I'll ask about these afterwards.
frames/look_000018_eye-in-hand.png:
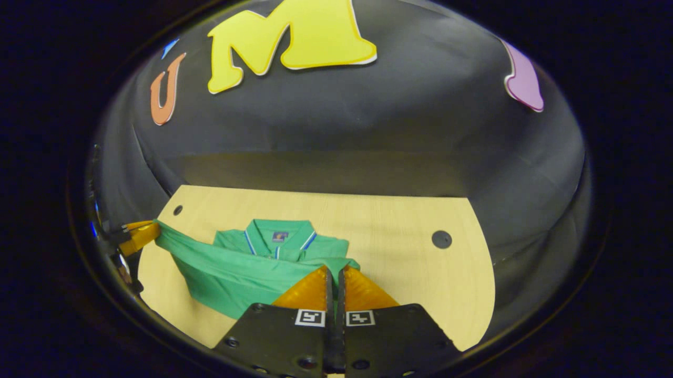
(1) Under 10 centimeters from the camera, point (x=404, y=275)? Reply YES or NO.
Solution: NO
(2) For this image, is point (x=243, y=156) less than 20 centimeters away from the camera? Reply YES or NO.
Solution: NO
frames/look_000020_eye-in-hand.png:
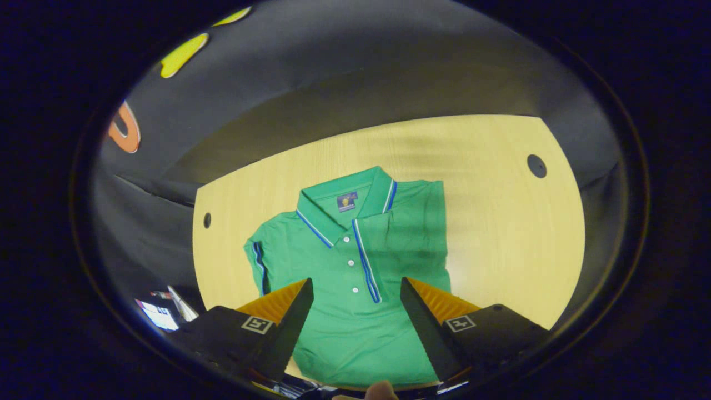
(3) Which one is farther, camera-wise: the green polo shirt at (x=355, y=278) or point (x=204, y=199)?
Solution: The farther one is point (x=204, y=199).
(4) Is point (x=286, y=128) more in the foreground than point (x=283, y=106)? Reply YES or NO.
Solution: NO
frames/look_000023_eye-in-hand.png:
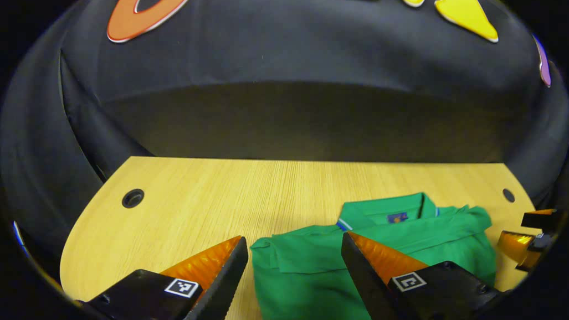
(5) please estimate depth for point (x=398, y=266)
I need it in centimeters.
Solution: Its depth is about 7.2 centimeters.
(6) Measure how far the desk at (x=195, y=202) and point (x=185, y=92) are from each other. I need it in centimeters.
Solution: About 18.1 centimeters.
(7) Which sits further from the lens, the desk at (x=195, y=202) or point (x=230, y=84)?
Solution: The desk at (x=195, y=202) lies farther out.
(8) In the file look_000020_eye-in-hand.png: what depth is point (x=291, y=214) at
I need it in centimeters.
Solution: Around 32.2 centimeters.
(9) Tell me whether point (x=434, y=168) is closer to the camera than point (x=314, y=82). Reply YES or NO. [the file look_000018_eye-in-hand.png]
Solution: NO
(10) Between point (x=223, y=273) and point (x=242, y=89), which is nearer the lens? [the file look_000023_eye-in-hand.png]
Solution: The nearer one is point (x=223, y=273).
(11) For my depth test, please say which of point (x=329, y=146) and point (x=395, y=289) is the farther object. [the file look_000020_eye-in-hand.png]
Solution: Point (x=329, y=146), it's more distant.
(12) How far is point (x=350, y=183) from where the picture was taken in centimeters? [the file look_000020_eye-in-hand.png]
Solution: I'd estimate 30.2 centimeters.
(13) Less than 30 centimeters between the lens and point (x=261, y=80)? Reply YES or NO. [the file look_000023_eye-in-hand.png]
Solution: YES
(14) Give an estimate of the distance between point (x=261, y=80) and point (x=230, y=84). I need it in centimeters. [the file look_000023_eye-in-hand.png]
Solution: About 3.9 centimeters apart.
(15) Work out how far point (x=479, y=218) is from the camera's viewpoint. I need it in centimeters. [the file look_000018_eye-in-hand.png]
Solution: Somewhere near 35.8 centimeters.
